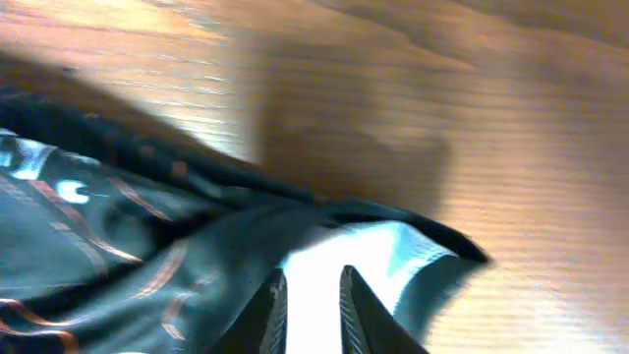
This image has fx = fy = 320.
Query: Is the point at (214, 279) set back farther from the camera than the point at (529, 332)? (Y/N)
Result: N
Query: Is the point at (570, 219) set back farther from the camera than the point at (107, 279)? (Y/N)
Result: Y
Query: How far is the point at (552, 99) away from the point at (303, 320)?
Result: 15.6 centimetres
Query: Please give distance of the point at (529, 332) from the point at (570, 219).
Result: 6.5 centimetres
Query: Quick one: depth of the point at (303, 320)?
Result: 15.3 centimetres
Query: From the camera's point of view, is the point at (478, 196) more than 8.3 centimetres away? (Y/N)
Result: Y
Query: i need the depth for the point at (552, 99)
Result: 14.6 centimetres
